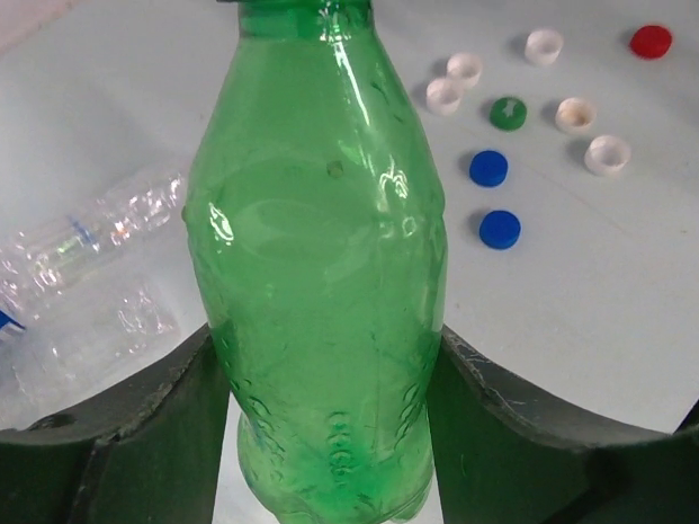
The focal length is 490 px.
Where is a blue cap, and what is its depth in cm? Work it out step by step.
Location: (499, 231)
Opposite edges: (491, 247), (509, 212)
Size in pixels = √((509 - 491)² + (247 - 212)²) = 39 px
Actual size ≈ 3.2 cm
Depth = focal length · actual size / size in pixels = 490 · 3.2 / 39 = 40.2 cm
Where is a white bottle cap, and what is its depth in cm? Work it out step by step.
Location: (545, 40)
Opposite edges: (526, 46), (562, 46)
Size in pixels = 562 - 526 = 36 px
Actual size ≈ 3.2 cm
Depth = focal length · actual size / size in pixels = 490 · 3.2 / 36 = 43.6 cm
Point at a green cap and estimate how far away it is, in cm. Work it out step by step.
Location: (509, 109)
Opposite edges: (490, 113), (526, 113)
Size in pixels = 526 - 490 = 36 px
Actual size ≈ 3.0 cm
Depth = focal length · actual size / size in pixels = 490 · 3.0 / 36 = 40.8 cm
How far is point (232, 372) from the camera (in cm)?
11.0
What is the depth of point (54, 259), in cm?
36.1
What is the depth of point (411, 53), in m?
0.465
